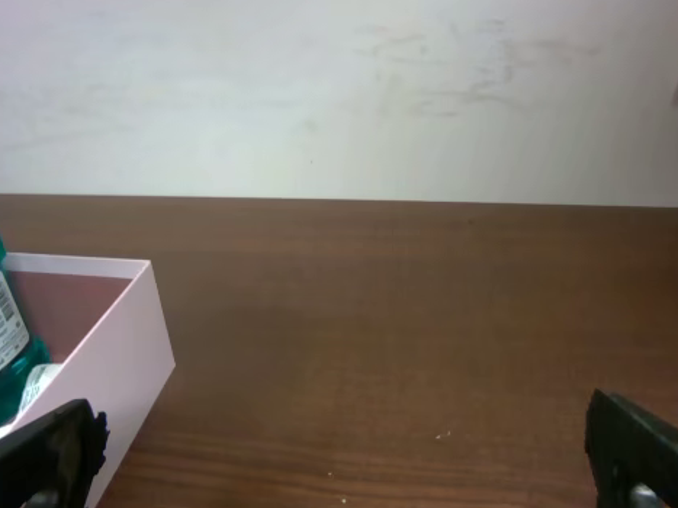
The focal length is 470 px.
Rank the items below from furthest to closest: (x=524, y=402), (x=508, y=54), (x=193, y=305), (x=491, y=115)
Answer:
1. (x=491, y=115)
2. (x=508, y=54)
3. (x=193, y=305)
4. (x=524, y=402)

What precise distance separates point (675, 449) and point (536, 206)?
588 millimetres

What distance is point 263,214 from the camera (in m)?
0.59

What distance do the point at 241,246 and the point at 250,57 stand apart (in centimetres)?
22.6

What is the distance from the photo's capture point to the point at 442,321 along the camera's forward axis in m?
0.41

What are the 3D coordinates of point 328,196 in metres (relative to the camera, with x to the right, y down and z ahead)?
(-0.014, -0.077, 0.632)

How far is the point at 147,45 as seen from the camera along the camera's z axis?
1.808 feet

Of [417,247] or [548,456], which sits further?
[417,247]

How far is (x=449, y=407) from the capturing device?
0.32m

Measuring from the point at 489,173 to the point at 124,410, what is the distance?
496 mm

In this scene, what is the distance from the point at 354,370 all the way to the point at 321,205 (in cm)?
30.5

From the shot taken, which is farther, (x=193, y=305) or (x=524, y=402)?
(x=193, y=305)

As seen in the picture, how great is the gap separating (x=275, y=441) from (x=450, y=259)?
27.9 cm

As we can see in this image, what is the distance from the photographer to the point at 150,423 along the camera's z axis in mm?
308

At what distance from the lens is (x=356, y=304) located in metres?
0.43

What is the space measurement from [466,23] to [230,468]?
19.52 inches

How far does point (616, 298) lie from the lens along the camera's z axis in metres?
0.43

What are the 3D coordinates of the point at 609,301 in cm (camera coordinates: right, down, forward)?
(24.4, 4.3, 43.2)

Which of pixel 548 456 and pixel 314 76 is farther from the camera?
pixel 314 76

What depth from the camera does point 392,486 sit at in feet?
0.89

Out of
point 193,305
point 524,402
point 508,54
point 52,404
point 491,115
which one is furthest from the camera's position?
point 491,115

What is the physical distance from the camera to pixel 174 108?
0.58 metres

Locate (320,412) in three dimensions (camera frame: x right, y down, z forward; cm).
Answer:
(-1.3, 10.7, 31.7)
